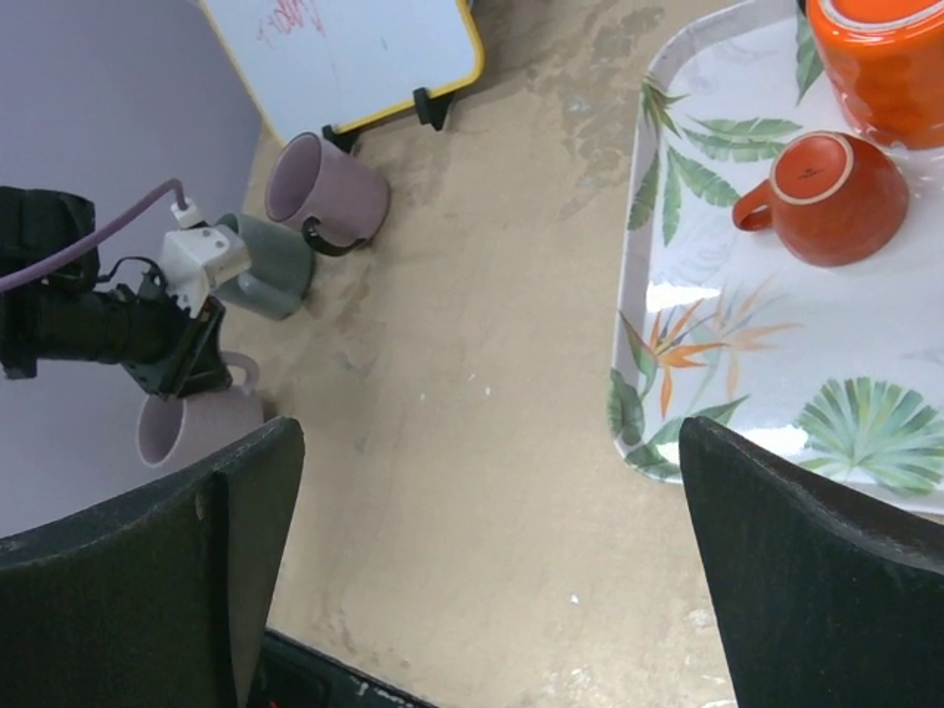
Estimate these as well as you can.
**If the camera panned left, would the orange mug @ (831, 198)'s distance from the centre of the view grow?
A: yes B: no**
A

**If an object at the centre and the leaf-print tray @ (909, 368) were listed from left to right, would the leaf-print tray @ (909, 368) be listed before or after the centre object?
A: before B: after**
B

